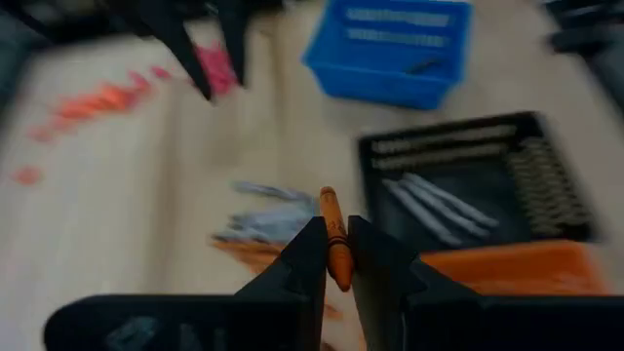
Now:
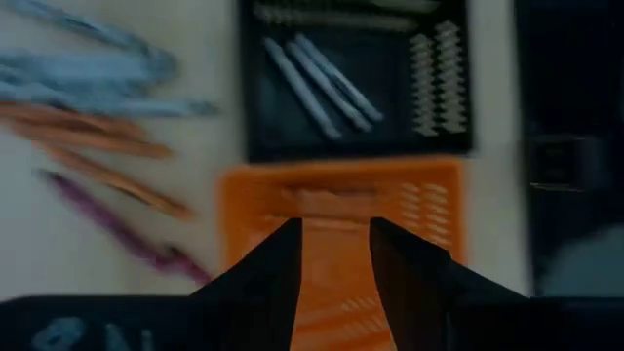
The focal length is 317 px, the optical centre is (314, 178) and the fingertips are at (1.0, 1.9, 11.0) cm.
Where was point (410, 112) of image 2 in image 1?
[525, 216]
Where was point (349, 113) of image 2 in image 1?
[459, 222]
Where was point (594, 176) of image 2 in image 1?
out of view
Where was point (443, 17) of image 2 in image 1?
[523, 135]
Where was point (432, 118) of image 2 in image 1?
[549, 217]
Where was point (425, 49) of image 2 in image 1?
[519, 162]
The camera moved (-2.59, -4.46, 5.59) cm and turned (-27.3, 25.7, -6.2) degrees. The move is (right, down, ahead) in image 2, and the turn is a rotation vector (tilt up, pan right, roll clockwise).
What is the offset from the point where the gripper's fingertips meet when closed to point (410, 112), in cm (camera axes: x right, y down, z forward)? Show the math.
Same point in image 1: (525, 216)
Lens distortion: small
Corrected for the turn = (525, 216) rotated by (27.3, -25.7, 6.2) degrees = (365, 77)
Parallax in x = 365 - 410 = -45 px
Pixels from centre = 365 - 314 = 51 px
Depth = (focal length * move right - pixels from centre * move ahead) / parallax = (317 * (-2.59) - 51 * 5.59) / (-45) = (-821.03 - 285.09) / (-45) = -1106.12 / (-45) = 24.6 cm
Right of the camera = (x - centre x) * depth / focal length = (410 - 314) * 24.6 / 317 = 7.4 cm
Down from the camera = (y - centre y) * depth / focal length = (112 - 178) * 24.6 / 317 = -5.1 cm
Offset = (right, down, depth) - fingertips = (7.4, -5.1, 24.6) - (1.0, 1.9, 11.0) = (6.4, -7.0, 13.6) cm
Is that point where the fingertips would close? no
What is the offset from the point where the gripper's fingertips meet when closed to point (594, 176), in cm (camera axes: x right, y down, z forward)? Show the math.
Same point in image 1: out of view, so can't triangulate
Depth: about 24.9 cm
Right of the camera: about 22.3 cm
Down from the camera: about -0.1 cm
Offset = (right, down, depth) - fingertips = (22.3, -0.1, 24.9) - (1.0, 1.9, 11.0) = (21.3, -2.0, 13.9) cm
Is that point where the fingertips would close? no
